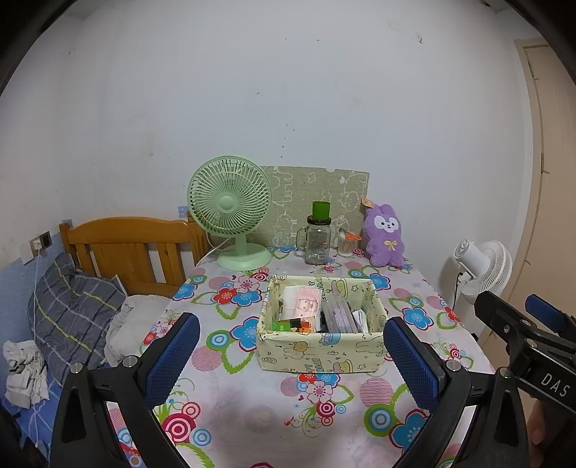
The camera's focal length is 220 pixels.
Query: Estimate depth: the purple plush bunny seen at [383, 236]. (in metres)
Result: about 0.661 metres
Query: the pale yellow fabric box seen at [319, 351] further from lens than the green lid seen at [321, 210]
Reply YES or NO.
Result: NO
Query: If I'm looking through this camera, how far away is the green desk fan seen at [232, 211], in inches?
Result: about 20.4 inches
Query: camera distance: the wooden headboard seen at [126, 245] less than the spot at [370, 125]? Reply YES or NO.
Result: NO
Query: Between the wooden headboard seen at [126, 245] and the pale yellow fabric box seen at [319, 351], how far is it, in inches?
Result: about 35.3 inches
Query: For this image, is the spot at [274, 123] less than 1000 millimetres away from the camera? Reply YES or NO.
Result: YES
